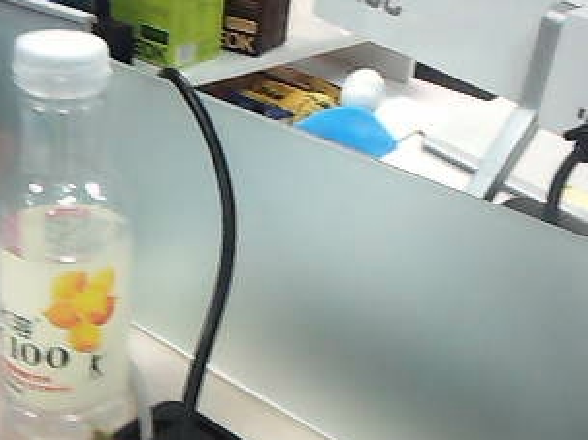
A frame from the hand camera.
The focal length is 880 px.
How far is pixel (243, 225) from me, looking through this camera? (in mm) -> 468 mm
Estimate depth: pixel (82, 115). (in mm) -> 384 mm
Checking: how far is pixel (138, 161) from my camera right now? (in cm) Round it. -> 49 cm
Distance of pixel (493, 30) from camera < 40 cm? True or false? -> False
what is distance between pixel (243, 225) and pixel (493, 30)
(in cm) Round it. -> 21 cm
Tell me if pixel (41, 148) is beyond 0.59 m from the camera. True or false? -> False
